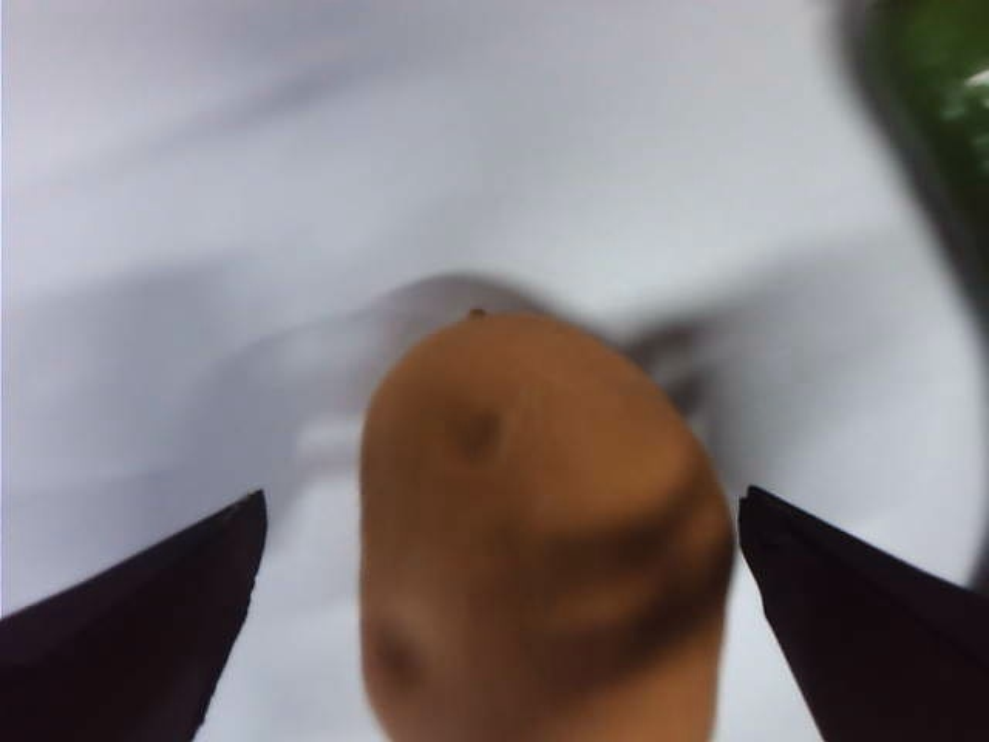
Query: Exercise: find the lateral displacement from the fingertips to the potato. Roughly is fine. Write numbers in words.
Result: Five millimetres to the right.
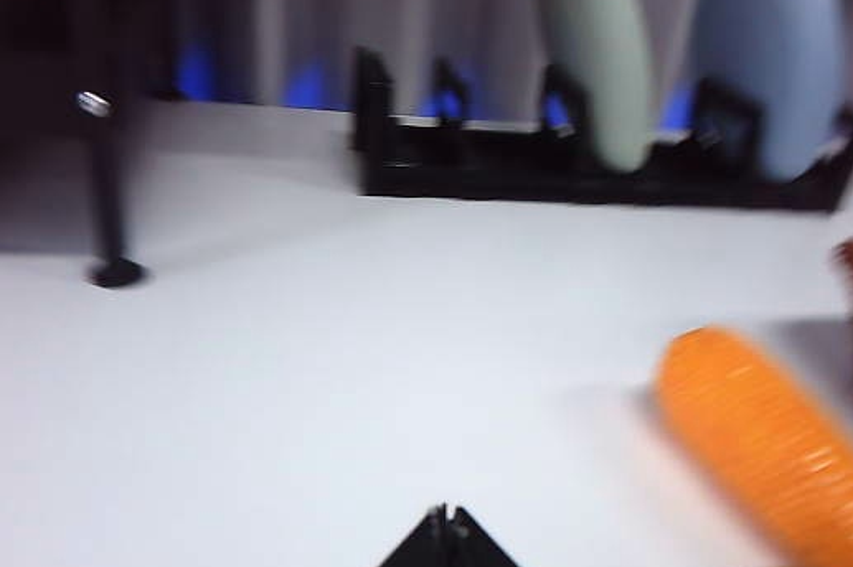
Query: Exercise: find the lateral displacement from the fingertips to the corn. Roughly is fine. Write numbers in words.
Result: One hundred twenty-seven millimetres to the right.
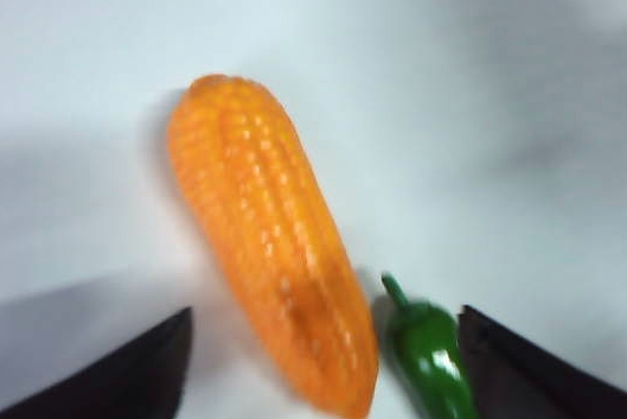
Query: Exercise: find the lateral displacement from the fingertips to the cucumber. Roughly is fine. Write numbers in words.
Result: Forty-four millimetres to the right.
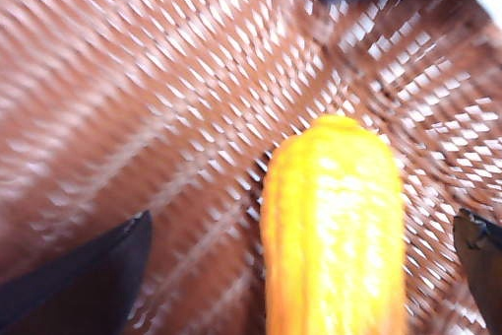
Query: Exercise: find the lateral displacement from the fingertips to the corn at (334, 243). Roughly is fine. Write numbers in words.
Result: Eight millimetres to the right.
